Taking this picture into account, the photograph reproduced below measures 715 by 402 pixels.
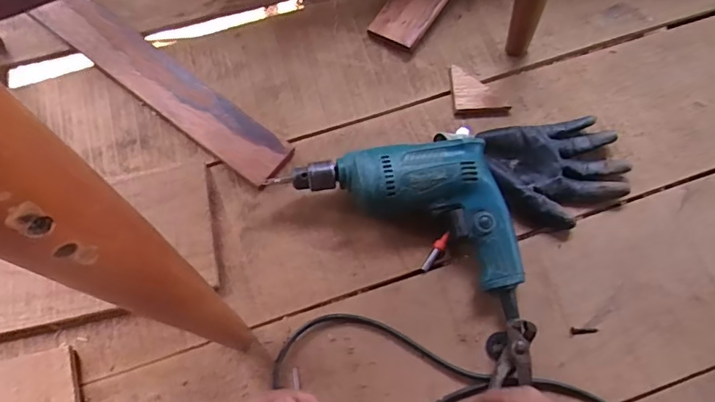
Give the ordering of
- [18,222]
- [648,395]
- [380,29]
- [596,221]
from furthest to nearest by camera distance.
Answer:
[380,29], [596,221], [648,395], [18,222]

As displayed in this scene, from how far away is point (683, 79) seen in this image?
677mm

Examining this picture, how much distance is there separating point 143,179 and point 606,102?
0.565 m

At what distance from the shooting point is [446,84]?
657mm

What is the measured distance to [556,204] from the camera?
58.3 centimetres

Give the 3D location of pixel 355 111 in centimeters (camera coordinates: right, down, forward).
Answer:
(-0.2, -11.0, 64.5)

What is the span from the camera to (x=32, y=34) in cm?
67.9

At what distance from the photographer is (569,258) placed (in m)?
0.585

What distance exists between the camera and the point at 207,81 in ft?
2.159

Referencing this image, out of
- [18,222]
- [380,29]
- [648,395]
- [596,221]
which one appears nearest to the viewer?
[18,222]

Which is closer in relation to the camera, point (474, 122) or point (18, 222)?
point (18, 222)

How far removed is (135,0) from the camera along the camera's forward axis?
702mm

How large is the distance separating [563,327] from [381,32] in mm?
416

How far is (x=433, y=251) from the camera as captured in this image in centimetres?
58.5

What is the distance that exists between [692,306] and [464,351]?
25.4 centimetres

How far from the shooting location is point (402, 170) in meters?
0.553

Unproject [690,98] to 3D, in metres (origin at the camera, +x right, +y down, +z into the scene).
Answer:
(0.425, -0.131, 0.670)

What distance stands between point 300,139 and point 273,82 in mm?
88

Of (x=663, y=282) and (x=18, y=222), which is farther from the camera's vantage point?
(x=663, y=282)

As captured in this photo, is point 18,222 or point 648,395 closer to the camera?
point 18,222

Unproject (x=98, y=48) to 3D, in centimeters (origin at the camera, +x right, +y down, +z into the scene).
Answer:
(-32.8, -19.3, 66.5)

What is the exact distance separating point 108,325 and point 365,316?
0.277m

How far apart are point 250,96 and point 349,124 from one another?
128 millimetres
